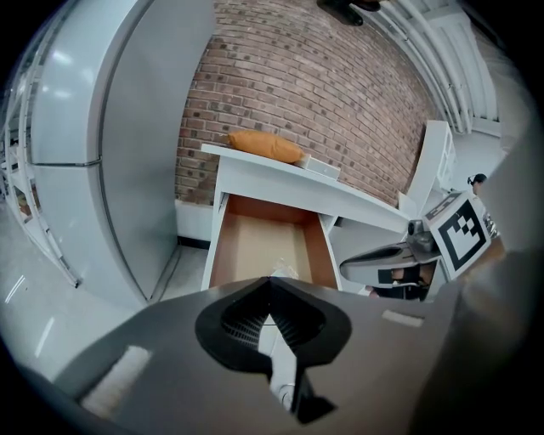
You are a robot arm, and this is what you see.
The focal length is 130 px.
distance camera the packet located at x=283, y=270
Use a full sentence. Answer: The camera is separated from the packet located at x=283, y=270 by 13.5 inches.
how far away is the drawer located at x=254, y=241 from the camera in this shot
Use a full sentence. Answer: Measured from the camera, the drawer located at x=254, y=241 is 14.8 inches away.
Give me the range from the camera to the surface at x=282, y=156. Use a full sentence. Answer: The surface at x=282, y=156 has a depth from the camera of 24.0 inches.
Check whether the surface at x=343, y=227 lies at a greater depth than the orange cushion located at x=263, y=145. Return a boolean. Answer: true
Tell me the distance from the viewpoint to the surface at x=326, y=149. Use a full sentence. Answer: In camera coordinates, the surface at x=326, y=149 has a depth of 30.7 inches.
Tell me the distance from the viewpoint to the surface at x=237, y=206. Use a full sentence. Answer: The estimated depth of the surface at x=237, y=206 from the camera is 15.4 inches.
